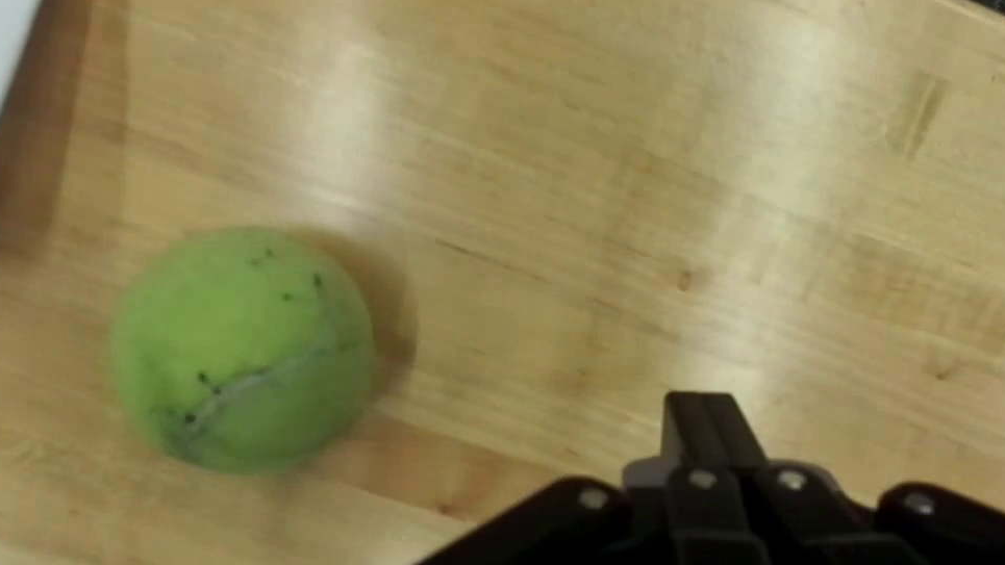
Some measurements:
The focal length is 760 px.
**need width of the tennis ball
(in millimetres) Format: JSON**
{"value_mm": 66}

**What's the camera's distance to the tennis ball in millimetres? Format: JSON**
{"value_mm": 193}

